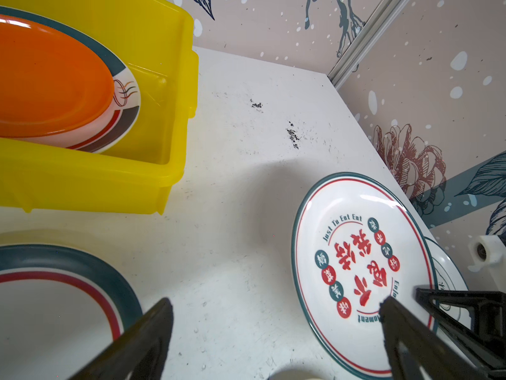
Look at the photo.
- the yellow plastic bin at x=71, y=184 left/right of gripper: left
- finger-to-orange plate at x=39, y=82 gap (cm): 30
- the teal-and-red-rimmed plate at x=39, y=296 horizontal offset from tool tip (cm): left: 18
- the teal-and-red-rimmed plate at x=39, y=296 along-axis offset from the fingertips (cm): 5
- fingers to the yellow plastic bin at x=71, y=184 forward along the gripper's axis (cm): 9
